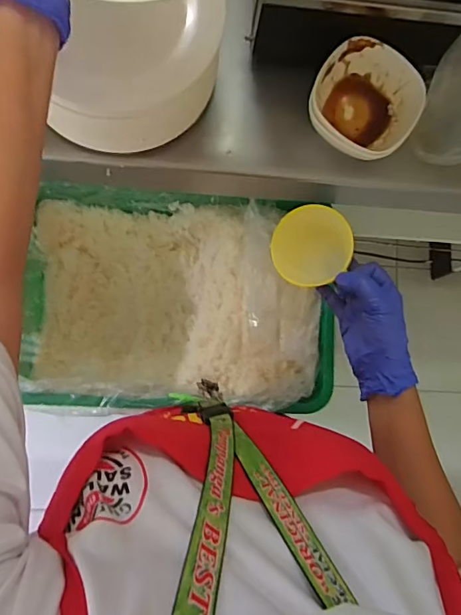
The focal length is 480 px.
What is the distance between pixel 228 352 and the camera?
764 millimetres

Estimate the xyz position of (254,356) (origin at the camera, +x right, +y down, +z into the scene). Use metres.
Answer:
(0.039, 0.078, 0.769)

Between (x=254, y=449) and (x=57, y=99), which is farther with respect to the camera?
(x=57, y=99)

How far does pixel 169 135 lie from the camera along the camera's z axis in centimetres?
61.7

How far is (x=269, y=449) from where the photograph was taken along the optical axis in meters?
0.355

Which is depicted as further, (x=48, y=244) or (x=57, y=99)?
(x=48, y=244)

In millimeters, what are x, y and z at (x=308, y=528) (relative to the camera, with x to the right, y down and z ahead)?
(45, 129, 281)

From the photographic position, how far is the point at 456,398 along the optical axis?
1789mm

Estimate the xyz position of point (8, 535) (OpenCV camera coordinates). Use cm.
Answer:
(-10.2, 10.5, 22.2)

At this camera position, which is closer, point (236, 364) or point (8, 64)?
point (8, 64)

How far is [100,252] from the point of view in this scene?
0.911 meters

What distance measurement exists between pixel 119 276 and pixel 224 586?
2.478ft

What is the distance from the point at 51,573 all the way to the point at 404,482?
0.347 meters

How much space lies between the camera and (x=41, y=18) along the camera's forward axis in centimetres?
37.1

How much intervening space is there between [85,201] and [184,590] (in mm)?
732

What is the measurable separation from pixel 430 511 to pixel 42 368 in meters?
0.685

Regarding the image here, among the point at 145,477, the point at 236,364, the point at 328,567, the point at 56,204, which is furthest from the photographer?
the point at 56,204

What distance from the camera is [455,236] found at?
1395 mm

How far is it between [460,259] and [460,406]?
0.631 metres

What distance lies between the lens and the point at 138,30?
0.515 meters

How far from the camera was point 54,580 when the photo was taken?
0.215 meters

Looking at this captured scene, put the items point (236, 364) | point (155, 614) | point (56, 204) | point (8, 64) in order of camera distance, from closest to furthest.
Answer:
1. point (155, 614)
2. point (8, 64)
3. point (236, 364)
4. point (56, 204)

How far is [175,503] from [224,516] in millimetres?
30
